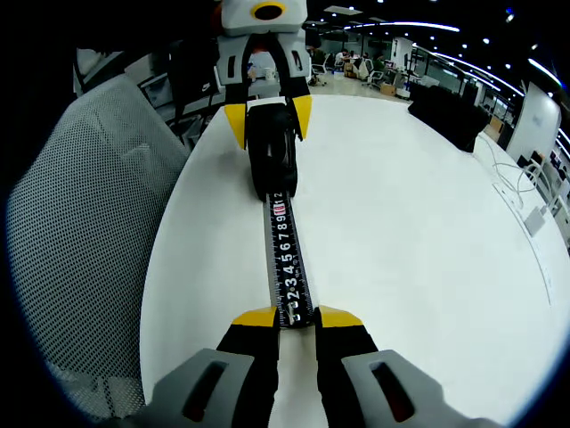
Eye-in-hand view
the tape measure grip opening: 0.023 meters.
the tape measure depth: 0.129 meters.
